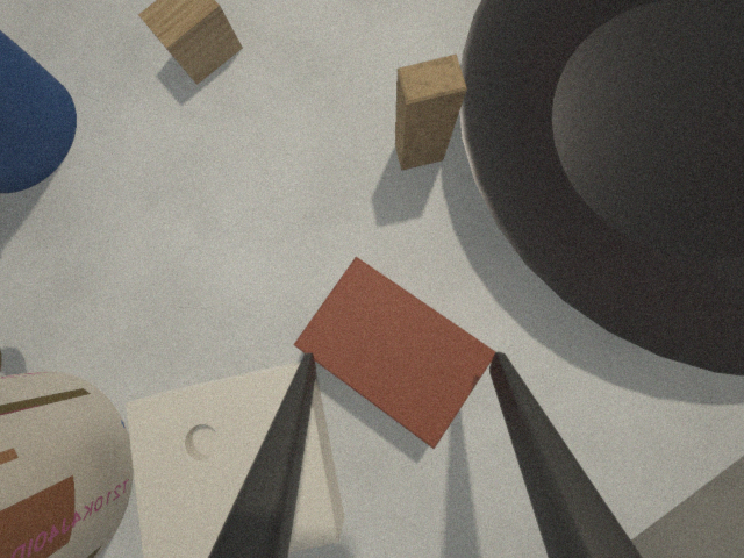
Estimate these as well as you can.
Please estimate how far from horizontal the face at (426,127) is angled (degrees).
90
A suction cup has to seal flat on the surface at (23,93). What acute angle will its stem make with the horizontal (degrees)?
6
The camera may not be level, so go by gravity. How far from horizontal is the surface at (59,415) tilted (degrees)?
89
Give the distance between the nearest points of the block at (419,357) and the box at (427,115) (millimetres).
51
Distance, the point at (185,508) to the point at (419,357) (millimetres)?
111
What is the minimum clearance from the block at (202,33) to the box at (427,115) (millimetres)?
99
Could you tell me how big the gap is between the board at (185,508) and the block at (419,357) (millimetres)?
4
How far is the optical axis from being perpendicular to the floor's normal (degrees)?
82
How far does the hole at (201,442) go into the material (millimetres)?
5
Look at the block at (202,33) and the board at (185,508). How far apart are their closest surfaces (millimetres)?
153
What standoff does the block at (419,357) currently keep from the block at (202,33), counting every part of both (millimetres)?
131
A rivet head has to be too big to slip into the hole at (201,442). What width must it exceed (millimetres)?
14
